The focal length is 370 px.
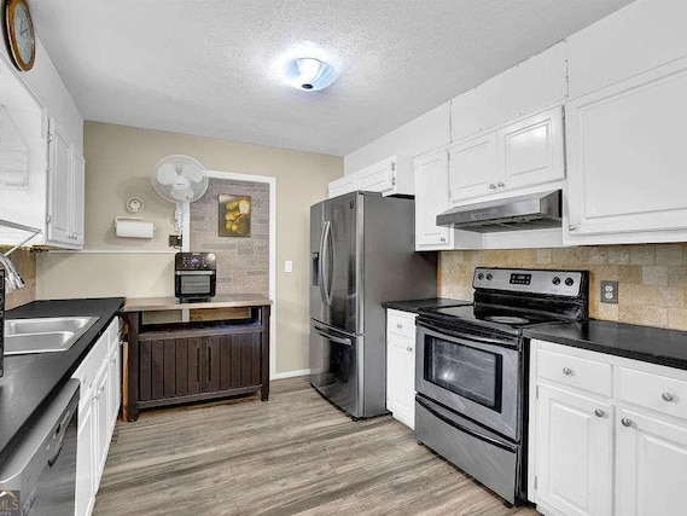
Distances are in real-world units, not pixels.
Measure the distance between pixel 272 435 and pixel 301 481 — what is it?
0.57 m

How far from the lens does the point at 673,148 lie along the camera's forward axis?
1.55m

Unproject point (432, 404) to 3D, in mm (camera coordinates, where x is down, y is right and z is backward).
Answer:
(921, 559, -2342)

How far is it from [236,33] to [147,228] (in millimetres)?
1869

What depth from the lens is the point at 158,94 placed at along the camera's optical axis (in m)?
2.62

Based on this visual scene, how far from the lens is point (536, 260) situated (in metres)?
2.40

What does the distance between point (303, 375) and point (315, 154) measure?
239cm

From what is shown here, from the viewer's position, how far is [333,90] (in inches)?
103

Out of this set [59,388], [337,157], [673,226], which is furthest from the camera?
[337,157]

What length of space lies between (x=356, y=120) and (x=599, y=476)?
2.80 meters

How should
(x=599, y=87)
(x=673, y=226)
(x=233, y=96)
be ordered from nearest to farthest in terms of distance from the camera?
(x=673, y=226)
(x=599, y=87)
(x=233, y=96)

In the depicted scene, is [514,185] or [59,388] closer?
[59,388]

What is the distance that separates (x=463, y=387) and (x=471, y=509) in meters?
0.58

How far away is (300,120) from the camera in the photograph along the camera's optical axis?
3134 mm

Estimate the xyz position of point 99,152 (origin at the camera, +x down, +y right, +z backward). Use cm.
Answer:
(-91, -211, -309)

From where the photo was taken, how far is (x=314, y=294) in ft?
11.2

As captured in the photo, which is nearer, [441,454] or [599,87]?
[599,87]

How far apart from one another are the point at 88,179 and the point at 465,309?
10.5 ft

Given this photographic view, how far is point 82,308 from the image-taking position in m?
2.42

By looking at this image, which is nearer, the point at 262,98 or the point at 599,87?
the point at 599,87

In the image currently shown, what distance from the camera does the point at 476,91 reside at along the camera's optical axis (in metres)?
2.62

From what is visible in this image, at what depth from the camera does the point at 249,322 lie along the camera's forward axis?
3235 mm

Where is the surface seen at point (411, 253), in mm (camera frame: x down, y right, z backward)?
(-39, 540, -2995)
